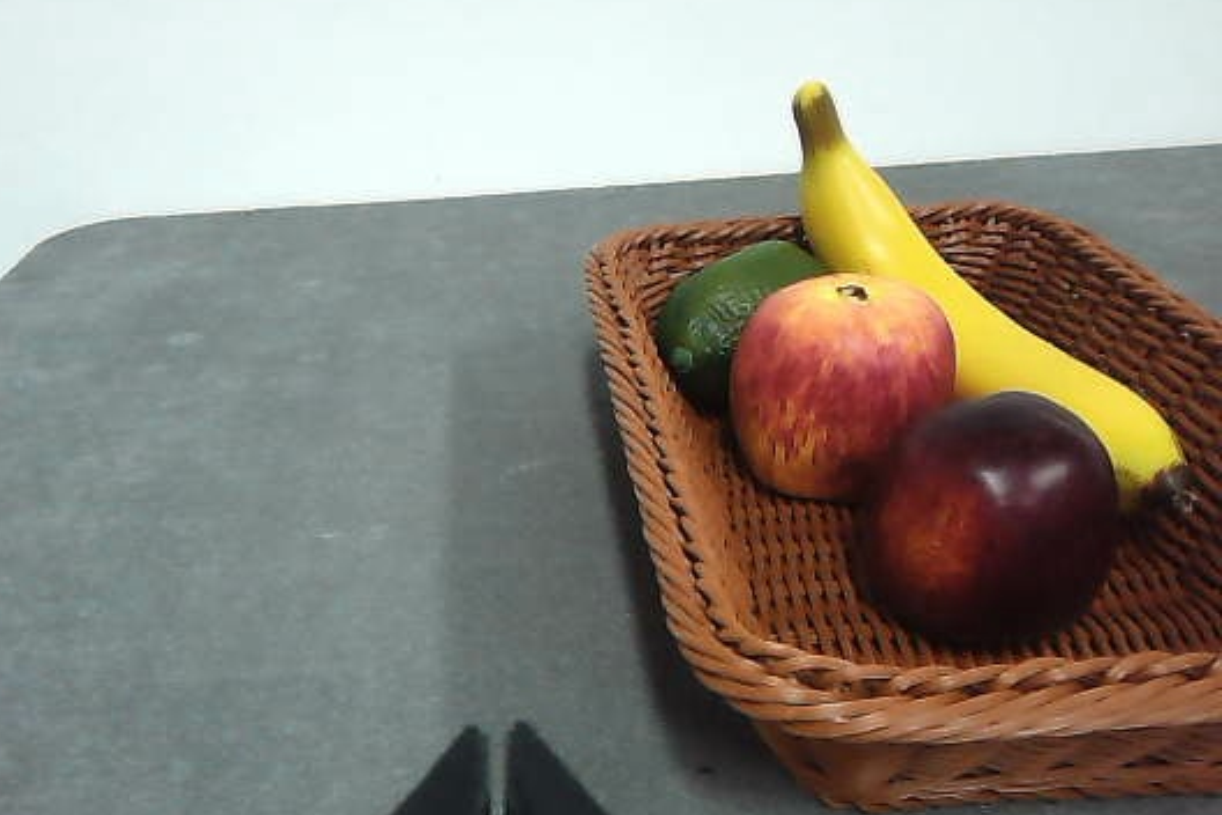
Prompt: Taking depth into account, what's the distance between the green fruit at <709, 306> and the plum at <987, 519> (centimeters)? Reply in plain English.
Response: About 15.5 cm, straight-line.

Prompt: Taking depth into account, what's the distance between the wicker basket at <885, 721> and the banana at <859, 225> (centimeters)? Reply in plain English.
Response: About 24.7 cm, straight-line.

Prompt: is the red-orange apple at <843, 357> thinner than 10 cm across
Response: yes

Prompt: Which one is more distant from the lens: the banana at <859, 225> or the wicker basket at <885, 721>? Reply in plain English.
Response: The banana sits farther back.

